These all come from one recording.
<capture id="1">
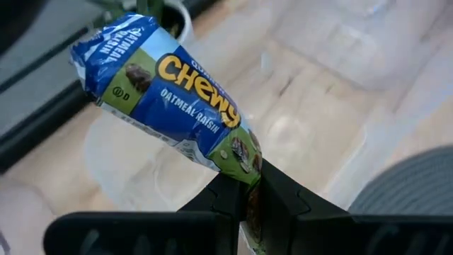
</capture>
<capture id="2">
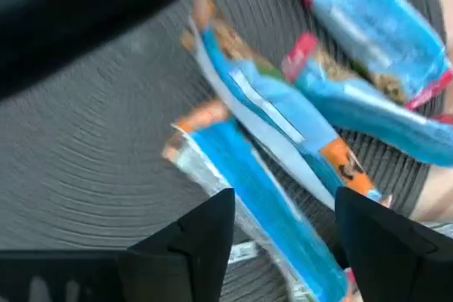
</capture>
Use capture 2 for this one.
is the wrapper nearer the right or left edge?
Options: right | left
right
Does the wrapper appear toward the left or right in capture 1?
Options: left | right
left
